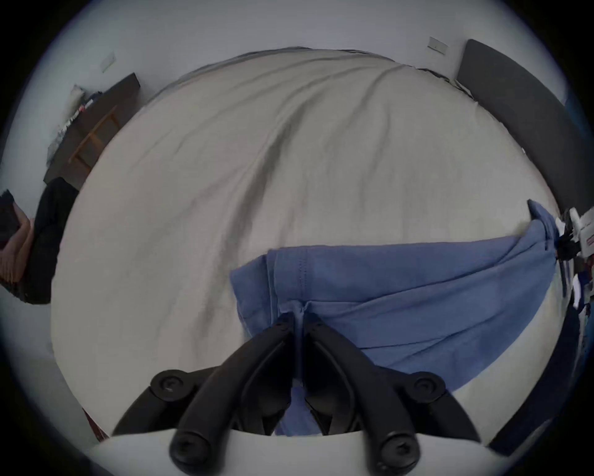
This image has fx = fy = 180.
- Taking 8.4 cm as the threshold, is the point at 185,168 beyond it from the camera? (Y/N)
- Y
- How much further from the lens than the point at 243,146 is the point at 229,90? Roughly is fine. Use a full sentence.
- The difference in camera distance, the point at 229,90 minus the point at 243,146, is 10 cm.
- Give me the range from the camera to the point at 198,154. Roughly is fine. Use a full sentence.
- The camera sees the point at 198,154 at a depth of 19 cm.
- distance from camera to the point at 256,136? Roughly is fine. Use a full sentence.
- From the lens, the point at 256,136 is about 20 cm away.
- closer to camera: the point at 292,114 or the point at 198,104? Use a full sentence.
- Of the point at 292,114 and the point at 198,104, nearest the camera position is the point at 292,114.
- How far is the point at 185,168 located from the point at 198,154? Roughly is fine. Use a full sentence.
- Between the point at 185,168 and the point at 198,154, the distance is 3 cm.
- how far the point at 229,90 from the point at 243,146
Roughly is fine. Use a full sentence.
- The point at 229,90 and the point at 243,146 are 27 cm apart.
